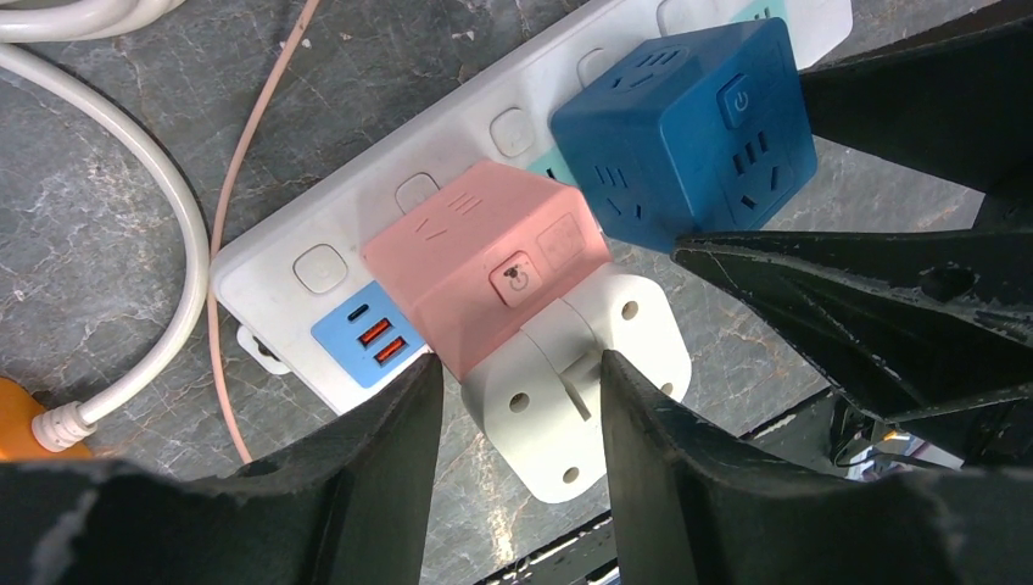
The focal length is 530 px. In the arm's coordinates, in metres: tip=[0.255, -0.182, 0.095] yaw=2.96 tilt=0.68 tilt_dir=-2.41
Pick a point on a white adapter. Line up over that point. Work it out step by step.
White adapter: pixel (573, 414)
Where the gripper would land: (518, 360)
Gap right in the image ≈ 0.011 m
Gap up in the image ≈ -0.014 m
Image right, in the arm's axes = (cos(yaw), sin(yaw)) = (cos(2.96), sin(2.96)) = (-0.984, 0.181)
Image up, in the arm's axes = (-sin(yaw), cos(yaw)) = (-0.181, -0.984)
Move = gap right · image right + gap up · image up = 0.011 · (-0.984, 0.181) + (-0.014) · (-0.181, -0.984) = (-0.008, 0.016) m
Target = tip + move = (0.255, -0.182) + (-0.008, 0.016) = (0.247, -0.166) m
Distance to move = √((-0.008)² + 0.016²) = 0.018 m
Lined up to begin with (within 0.02 m)? 0.018 < 0.02, so yes
